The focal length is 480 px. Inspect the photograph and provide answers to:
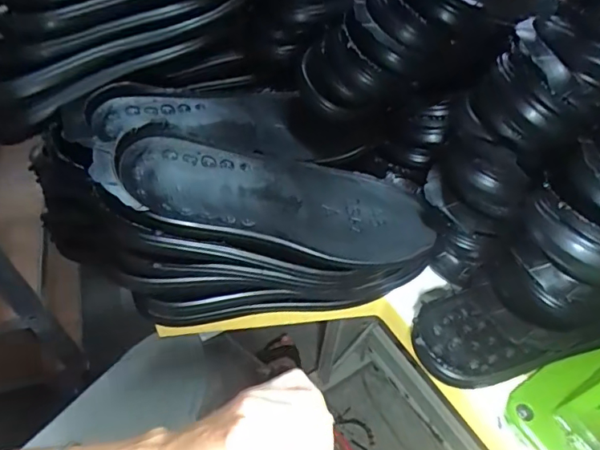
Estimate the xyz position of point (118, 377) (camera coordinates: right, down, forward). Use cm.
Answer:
(-22.5, 18.8, 60.9)

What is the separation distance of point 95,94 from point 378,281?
1.035 feet

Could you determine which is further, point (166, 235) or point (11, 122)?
point (11, 122)

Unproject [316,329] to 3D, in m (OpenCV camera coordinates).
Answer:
(0.030, 0.191, 0.902)

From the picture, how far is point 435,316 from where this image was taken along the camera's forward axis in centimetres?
45.4

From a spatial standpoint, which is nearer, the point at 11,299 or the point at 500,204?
the point at 500,204

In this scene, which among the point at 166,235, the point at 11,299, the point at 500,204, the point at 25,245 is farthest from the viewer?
the point at 25,245

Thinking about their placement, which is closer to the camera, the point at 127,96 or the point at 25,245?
the point at 127,96

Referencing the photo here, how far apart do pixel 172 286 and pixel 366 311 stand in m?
0.205

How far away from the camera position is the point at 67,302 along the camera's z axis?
54.80 inches

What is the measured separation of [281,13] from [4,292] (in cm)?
65.6

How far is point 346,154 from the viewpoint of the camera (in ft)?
1.563

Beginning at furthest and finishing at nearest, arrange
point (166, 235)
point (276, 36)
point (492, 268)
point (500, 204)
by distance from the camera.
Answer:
point (276, 36)
point (492, 268)
point (500, 204)
point (166, 235)

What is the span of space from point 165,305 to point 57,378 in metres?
0.826

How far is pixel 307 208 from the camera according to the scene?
0.432 m

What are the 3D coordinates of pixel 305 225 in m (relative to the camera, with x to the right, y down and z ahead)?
(0.005, 0.000, 0.424)

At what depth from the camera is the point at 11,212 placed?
3.382ft

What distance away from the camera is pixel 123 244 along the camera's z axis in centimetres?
36.4

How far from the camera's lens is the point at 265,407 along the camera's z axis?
1.035ft

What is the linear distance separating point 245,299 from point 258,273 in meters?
0.039

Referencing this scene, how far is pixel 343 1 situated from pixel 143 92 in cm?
21.7

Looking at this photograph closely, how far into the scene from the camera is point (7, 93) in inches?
16.56

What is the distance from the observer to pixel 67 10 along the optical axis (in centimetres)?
42.3
